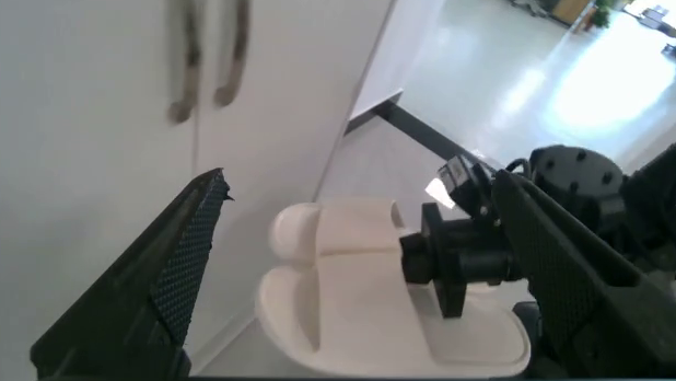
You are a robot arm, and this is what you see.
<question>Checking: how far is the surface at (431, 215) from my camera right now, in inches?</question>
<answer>~13.6 in.</answer>
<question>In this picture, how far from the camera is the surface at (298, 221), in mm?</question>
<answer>~375 mm.</answer>
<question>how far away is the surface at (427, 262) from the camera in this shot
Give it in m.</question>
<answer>~0.331 m.</answer>
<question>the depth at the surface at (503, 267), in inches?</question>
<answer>~12.2 in.</answer>
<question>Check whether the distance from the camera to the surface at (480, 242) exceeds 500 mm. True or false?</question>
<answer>False.</answer>
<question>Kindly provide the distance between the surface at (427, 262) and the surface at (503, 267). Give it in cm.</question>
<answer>~6.5 cm.</answer>
